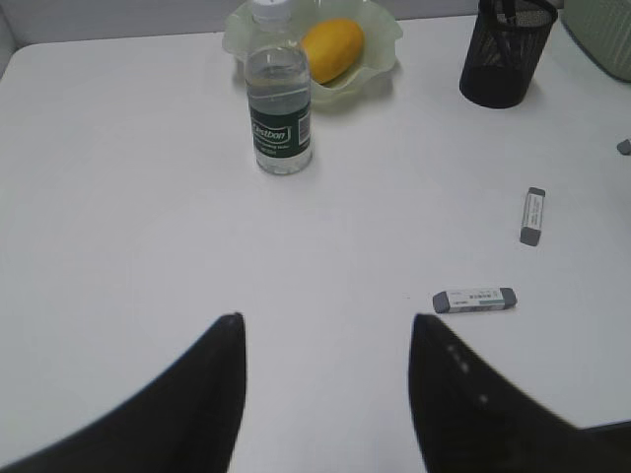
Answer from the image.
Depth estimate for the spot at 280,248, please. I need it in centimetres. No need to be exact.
Around 44 cm.
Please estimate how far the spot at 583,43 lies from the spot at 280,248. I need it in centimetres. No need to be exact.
Just about 52 cm.
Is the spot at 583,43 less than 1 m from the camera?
yes
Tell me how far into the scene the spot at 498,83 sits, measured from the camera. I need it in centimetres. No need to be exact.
55 cm or so.
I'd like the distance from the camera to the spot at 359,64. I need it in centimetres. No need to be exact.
Close to 61 cm.
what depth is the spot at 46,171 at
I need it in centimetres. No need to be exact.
Depth: 50 cm.
